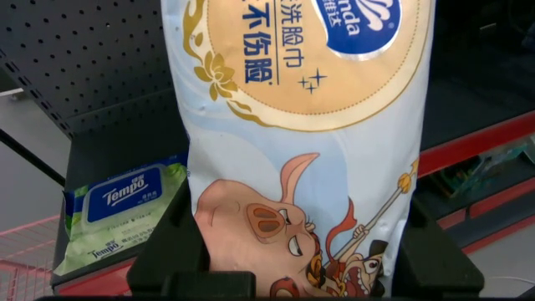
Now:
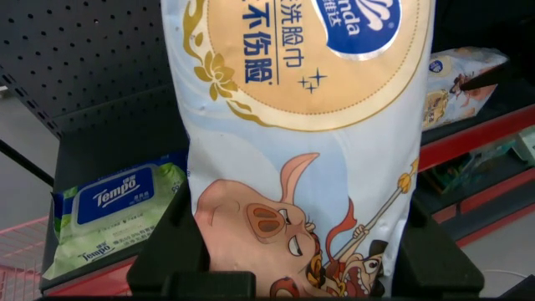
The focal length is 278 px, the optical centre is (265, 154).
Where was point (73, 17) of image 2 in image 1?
[86, 20]
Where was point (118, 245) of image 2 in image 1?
[126, 243]
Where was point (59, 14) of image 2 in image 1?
[73, 18]
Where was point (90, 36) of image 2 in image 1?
[102, 39]
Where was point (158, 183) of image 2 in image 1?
[166, 183]
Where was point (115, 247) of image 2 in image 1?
[124, 245]
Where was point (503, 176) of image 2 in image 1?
[515, 180]
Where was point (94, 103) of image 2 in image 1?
[104, 104]
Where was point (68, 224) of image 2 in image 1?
[78, 222]
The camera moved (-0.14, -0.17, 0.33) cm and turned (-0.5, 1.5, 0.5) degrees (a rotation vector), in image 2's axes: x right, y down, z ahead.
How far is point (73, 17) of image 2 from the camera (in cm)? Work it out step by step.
In image 1: (86, 20)
Lens distortion: small
Corrected for the turn = (86, 20) rotated by (0.5, -1.5, -0.5) degrees = (74, 16)
Shift in x = 74 - 73 = 1 px, too small to triangulate
Depth by eye ≈ 40.6 cm
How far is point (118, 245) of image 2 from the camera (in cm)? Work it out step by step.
In image 1: (126, 243)
Lens distortion: small
Corrected for the turn = (126, 243) rotated by (0.5, -1.5, -0.5) degrees = (118, 243)
Shift in y = 243 - 245 = -2 px, too small to triangulate
Depth by eye ≈ 33.8 cm
